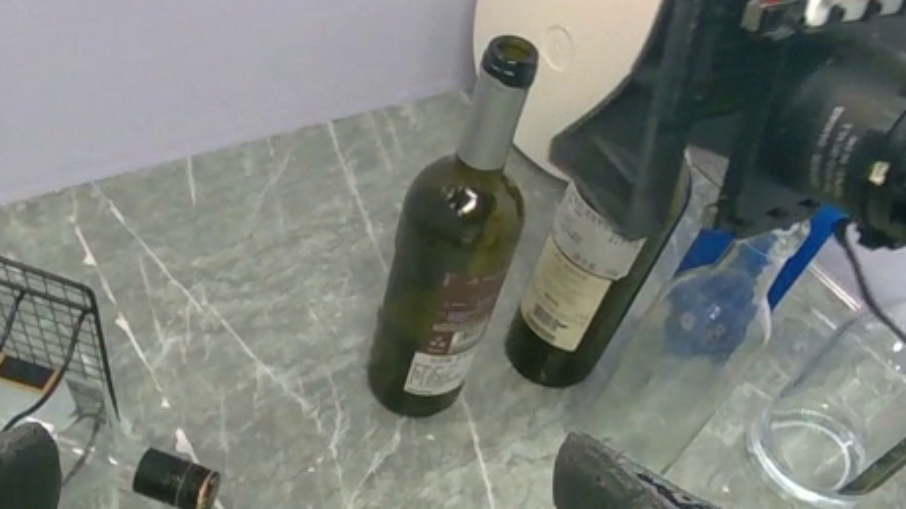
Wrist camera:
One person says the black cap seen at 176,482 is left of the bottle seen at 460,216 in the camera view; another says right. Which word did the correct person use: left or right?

left

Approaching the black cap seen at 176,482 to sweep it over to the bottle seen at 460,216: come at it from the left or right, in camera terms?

left

